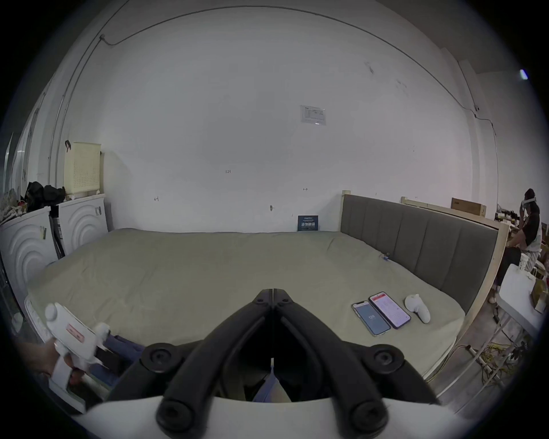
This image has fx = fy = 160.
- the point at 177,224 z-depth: 119.1 centimeters
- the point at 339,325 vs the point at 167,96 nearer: the point at 339,325
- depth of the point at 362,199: 98.8 centimeters
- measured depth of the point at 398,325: 32.3 centimeters
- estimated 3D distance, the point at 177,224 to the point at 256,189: 72.1 centimeters
